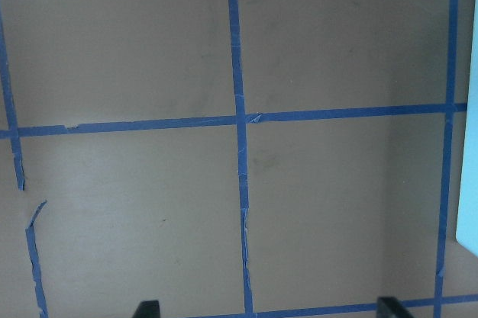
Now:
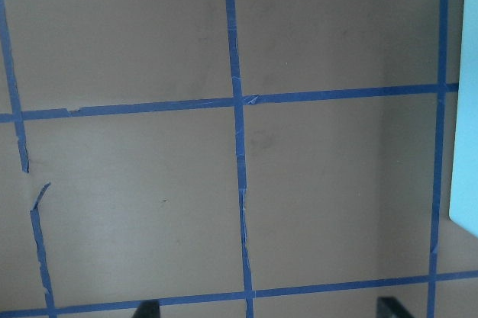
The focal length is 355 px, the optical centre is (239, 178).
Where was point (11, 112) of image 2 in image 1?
[7, 128]
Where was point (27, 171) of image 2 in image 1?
[22, 189]
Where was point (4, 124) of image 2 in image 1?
out of view
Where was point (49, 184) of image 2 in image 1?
[45, 202]
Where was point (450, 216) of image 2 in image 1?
[457, 239]
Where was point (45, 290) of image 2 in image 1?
[40, 311]
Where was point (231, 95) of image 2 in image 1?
[234, 113]
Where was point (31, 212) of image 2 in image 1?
[27, 230]
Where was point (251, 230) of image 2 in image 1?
[253, 251]
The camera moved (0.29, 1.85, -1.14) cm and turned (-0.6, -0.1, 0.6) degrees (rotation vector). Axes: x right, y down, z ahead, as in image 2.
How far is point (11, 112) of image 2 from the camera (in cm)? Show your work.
Same point in image 1: (7, 128)
Lens distortion: small
Corrected for the turn = (7, 128) rotated by (0.6, 0.1, -0.6) degrees = (7, 127)
Parallax in y = 127 - 112 = 15 px
Pixels from centre = 127 - 178 = -51 px
Depth = (focal length * move down - pixels from centre * move ahead) / parallax = (355 * 1.85 - (-51) * (-1.14)) / 15 = (656.75 - 58.14) / 15 = 598.61 / 15 = 39.9 cm
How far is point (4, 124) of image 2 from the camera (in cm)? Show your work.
Same point in image 1: out of view, so can't triangulate
Depth by eye: about 39.7 cm
